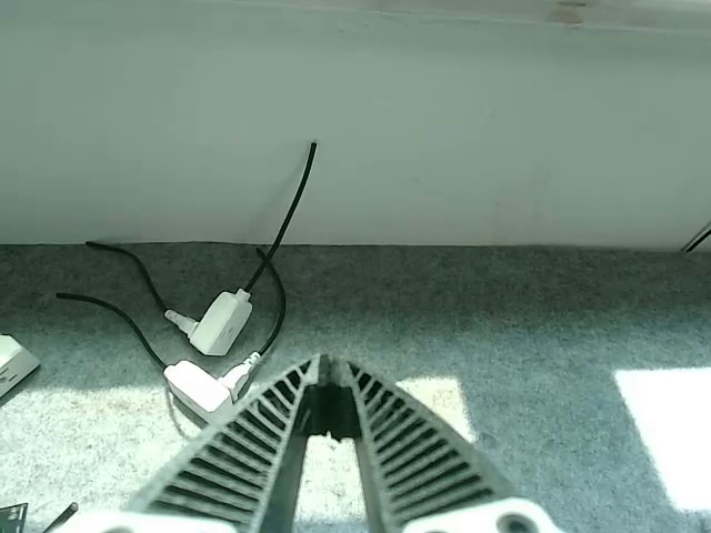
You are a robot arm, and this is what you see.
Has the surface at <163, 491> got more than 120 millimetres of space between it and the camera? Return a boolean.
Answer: False
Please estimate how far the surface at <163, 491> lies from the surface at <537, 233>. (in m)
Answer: ~0.476 metres.
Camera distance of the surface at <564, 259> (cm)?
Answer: ~51.4 centimetres.
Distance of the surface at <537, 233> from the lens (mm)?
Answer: ~506 millimetres.
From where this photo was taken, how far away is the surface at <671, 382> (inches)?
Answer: ~17.3 inches.
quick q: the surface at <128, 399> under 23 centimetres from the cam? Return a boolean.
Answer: False
